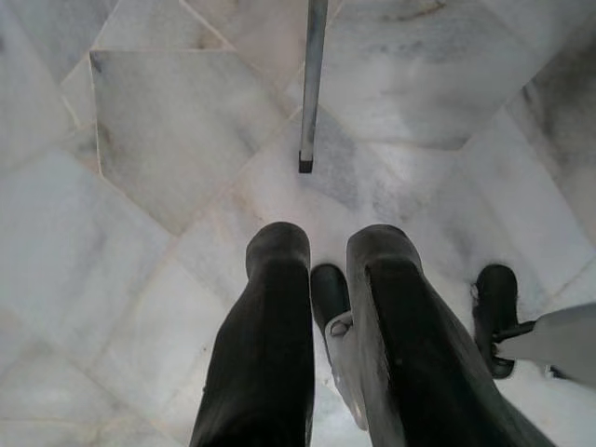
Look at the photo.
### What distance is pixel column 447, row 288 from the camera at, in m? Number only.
0.641

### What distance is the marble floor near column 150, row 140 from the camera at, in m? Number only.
0.620

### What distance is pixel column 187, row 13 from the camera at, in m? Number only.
0.612

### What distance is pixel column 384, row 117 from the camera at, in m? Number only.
0.628

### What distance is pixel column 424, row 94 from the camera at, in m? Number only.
0.629

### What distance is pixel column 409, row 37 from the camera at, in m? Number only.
0.625

